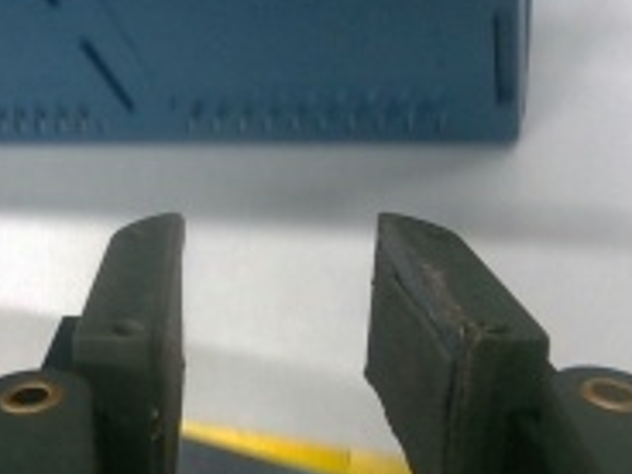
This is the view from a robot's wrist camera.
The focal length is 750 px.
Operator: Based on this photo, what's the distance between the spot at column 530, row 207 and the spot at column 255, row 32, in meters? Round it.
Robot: ~0.07 m.
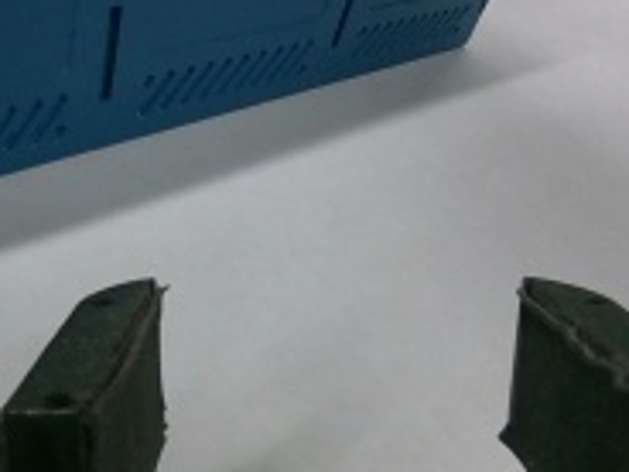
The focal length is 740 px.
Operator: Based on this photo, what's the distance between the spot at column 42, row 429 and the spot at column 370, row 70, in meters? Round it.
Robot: ~0.21 m.
